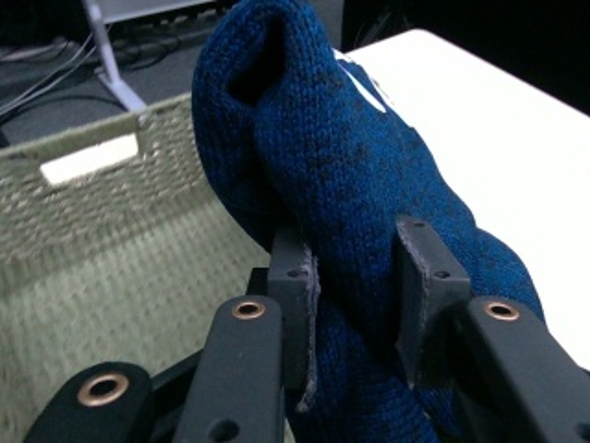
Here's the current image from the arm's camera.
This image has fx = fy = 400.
Question: Which sits further from the lens, the blue knit near <340, 185> or the basket near <35, 240>?
A) the blue knit
B) the basket
Answer: B

Question: I need the actual distance from the basket near <35, 240> to the blue knit near <340, 185>, not the on-screen one.
A) 67 cm
B) 39 cm
Answer: B

Question: Would you say the spot at pixel <89, 93> lies more than 100 cm from where the camera is?
A) Yes
B) No
Answer: A

Question: Can you measure the spot at pixel <89, 93> to the spot at pixel <111, 61>?
A) 74 cm
B) 18 cm
C) 150 cm
D) 36 cm
Answer: B

Question: The spot at pixel <111, 61> — depth?
A) 289 cm
B) 163 cm
C) 511 cm
D) 92 cm
Answer: B

Question: Guess how far the spot at pixel <353, 275> is from the lens.
A) 3 cm
B) 9 cm
C) 5 cm
D) 15 cm
Answer: B

Question: So which is further, the spot at pixel <565, 323> or the spot at pixel <35, 34>?
A) the spot at pixel <35, 34>
B) the spot at pixel <565, 323>
Answer: A

